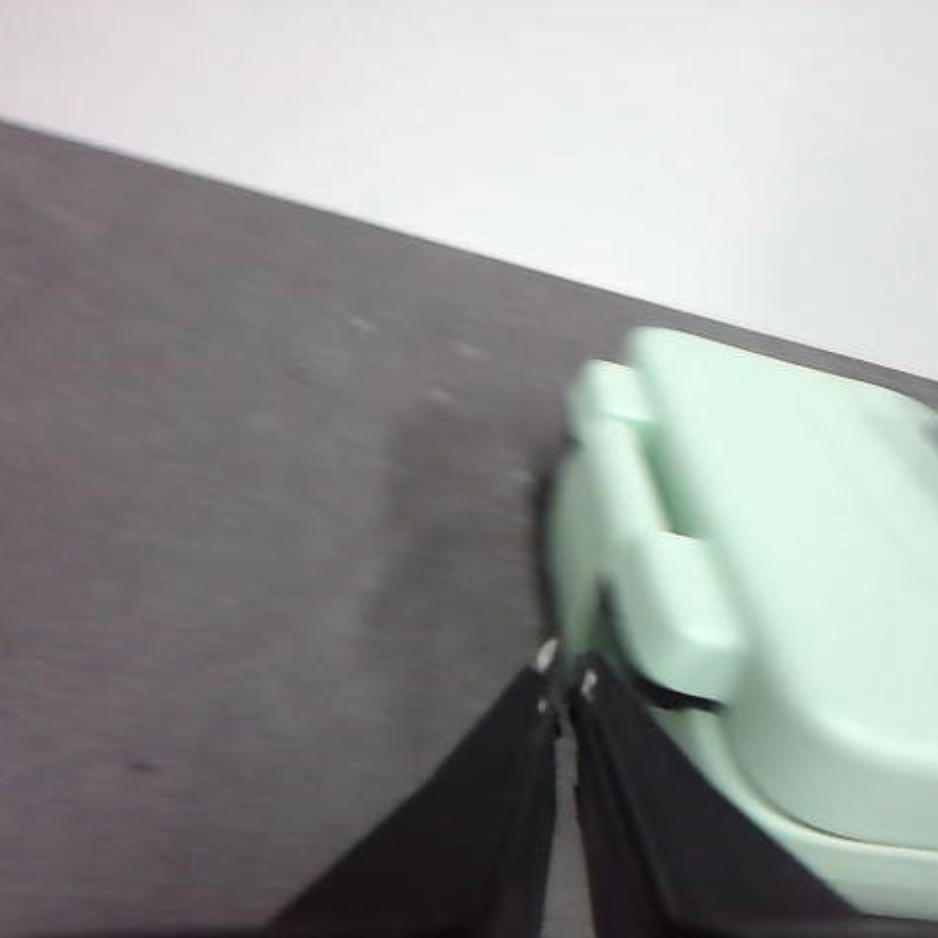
To point the jaws dead-on at the lid at <931, 698>, how much should they move horizontally and vertically in the gripper frame? Answer in a sentence. Pointing the fingers straight at the lid at <931, 698> calls for a shift of 4 in to the right and 3 in down.
In this picture, how far from the camera is the lid at <931, 698>? Answer in a sentence. The depth of the lid at <931, 698> is 9 in.
